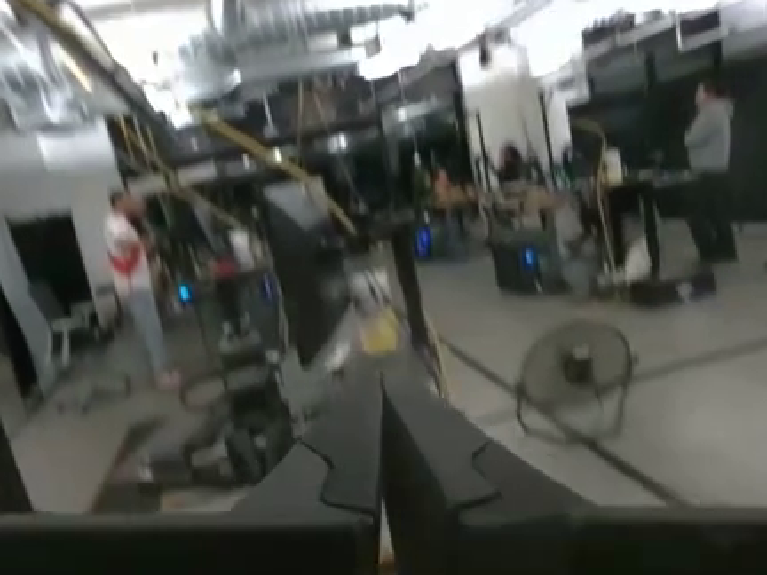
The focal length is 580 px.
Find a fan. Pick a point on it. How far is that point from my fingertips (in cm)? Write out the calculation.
Where the fingertips would meet: pixel (381, 392), depth ≈ 10.9 cm
Fan: pixel (581, 361), depth ≈ 279.7 cm
Forward = object depth - fingertip depth = 279.7 - 10.9 = 268.8 cm
Right of the fingertips ≈ 123.6 cm
Down from the fingertips ≈ 30.5 cm
Total distance = √(forward² + right² + down²) = √(268.8² + 123.6² + 30.5²) = 297.4 cm
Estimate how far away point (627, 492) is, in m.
2.345
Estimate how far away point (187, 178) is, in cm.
474.1
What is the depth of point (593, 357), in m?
2.829
